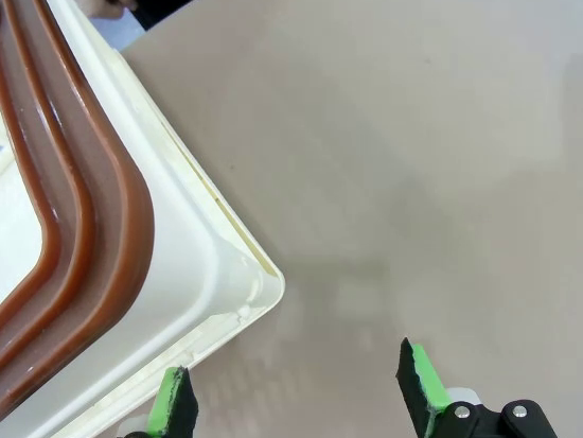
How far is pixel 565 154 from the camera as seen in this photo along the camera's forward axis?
0.783 feet

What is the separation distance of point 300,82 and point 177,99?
96 mm

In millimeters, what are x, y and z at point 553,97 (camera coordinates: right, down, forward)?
(210, -99, 248)

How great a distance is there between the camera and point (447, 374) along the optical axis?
0.721 ft

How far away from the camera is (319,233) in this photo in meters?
0.248

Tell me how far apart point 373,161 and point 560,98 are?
17.3 cm

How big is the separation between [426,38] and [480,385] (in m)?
0.257

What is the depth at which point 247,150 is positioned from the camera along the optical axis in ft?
0.871

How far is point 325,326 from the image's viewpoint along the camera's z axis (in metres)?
0.235

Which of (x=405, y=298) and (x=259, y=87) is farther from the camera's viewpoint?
(x=259, y=87)

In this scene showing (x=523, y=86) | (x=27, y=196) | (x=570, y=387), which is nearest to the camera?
(x=570, y=387)

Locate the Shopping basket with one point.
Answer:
[188, 256]

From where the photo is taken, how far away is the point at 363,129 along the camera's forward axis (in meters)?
0.259

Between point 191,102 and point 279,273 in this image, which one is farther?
point 191,102

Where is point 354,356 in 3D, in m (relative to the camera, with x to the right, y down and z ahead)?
(0.040, 0.086, 0.229)

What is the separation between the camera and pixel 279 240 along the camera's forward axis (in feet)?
0.820

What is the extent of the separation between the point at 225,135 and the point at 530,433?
252 mm

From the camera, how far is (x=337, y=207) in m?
0.250
